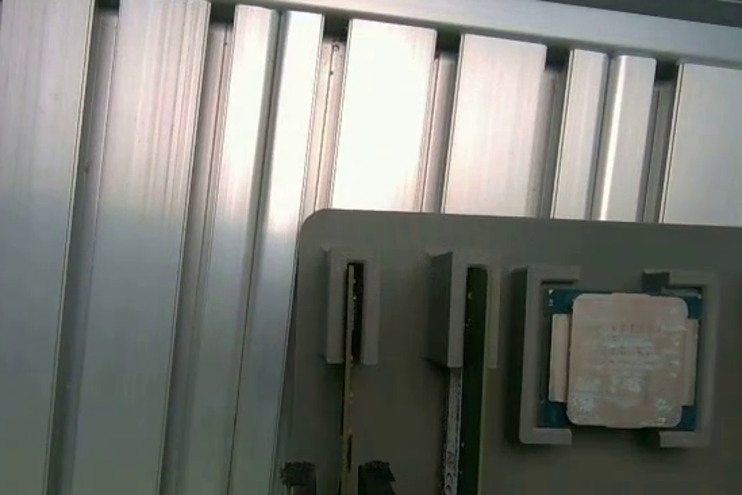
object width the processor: 4.9 cm
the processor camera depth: 17.0 cm
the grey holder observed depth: 18.0 cm
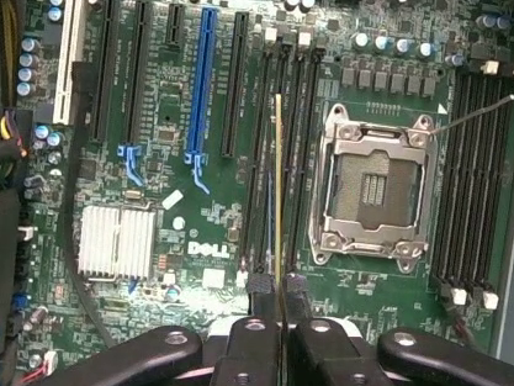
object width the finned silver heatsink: 4.5 cm
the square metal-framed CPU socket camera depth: 30.8 cm
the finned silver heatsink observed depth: 30.1 cm
